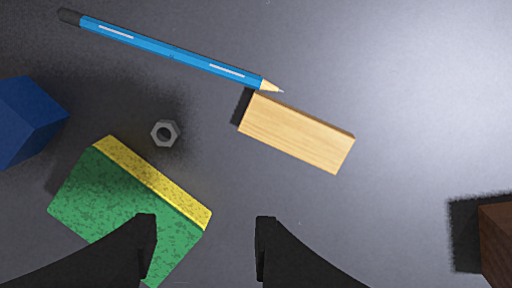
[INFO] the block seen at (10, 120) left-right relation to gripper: left
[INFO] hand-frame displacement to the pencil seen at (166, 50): left by 0.032 meters, up by 0.051 meters and forward by 0.116 meters
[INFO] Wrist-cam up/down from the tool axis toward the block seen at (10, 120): up
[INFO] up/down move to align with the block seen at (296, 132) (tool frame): up by 0.004 meters
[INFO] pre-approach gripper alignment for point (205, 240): left by 0.011 meters and down by 0.085 meters
